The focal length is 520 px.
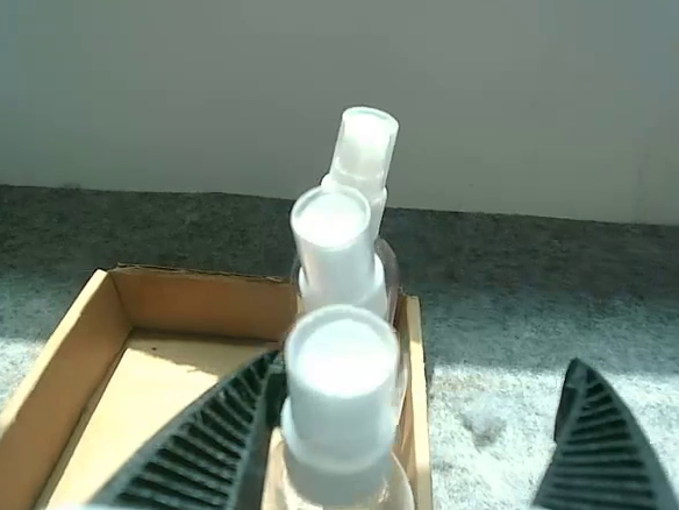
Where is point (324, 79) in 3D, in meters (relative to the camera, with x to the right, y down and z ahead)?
(-0.009, -0.108, 0.323)

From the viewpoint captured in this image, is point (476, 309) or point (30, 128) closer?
point (476, 309)

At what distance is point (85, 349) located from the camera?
237 millimetres

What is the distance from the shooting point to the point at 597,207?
1.222 feet

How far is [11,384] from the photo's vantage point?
9.94 inches

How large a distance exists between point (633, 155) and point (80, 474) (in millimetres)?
362

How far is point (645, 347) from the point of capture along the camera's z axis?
0.286 metres

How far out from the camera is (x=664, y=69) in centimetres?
30.7

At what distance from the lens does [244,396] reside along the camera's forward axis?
0.104m

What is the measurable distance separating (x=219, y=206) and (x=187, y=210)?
2.1 cm

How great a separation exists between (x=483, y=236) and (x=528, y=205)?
0.153 feet

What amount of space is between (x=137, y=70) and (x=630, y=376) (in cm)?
33.1

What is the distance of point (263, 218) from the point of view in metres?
0.363

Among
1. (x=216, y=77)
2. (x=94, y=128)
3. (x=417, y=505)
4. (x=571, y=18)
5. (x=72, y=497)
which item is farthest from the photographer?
(x=94, y=128)

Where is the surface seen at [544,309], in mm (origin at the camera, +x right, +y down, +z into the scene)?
(120, 32, 306)

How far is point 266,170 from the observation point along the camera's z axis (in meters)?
0.367

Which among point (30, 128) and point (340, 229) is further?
point (30, 128)

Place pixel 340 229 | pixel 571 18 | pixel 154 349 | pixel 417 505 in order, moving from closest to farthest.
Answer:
pixel 340 229 → pixel 417 505 → pixel 154 349 → pixel 571 18

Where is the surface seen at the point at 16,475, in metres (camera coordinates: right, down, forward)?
(-0.119, 0.081, 0.194)

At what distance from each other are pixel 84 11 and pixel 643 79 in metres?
0.330

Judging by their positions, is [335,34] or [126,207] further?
[126,207]

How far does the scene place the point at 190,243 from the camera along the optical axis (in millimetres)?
339

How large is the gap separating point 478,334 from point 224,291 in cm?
13.9
